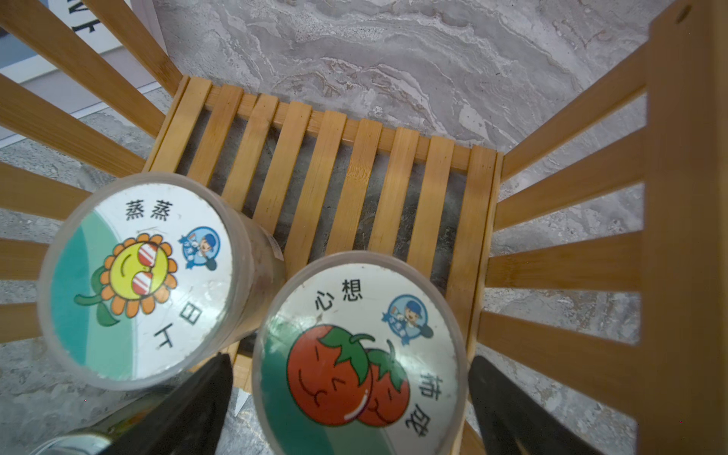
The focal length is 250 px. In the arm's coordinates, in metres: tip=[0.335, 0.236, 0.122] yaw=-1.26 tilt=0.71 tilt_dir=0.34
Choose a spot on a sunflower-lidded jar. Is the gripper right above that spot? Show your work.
Sunflower-lidded jar: at (163, 272)
Spot straight below the gripper: (351, 367)
Gap right in the image ≈ -0.078 m
Gap up in the image ≈ 0.032 m
Image right, in the arm's axes = (cos(yaw), sin(yaw)) = (cos(-1.26), sin(-1.26)) = (0.306, -0.952)
Image up, in the arm's axes = (-sin(yaw), cos(yaw)) = (0.952, 0.306)
Move = gap right · image right + gap up · image up = -0.078 · (0.306, -0.952) + 0.032 · (0.952, 0.306) = (0.007, 0.084) m
New position = tip + move = (0.335, 0.236) + (0.007, 0.084) = (0.342, 0.320) m
Length of the move = √(0.007² + 0.084²) = 0.084 m
Lined up (within 0.02 m)? 0.084 ≥ 0.02, so no
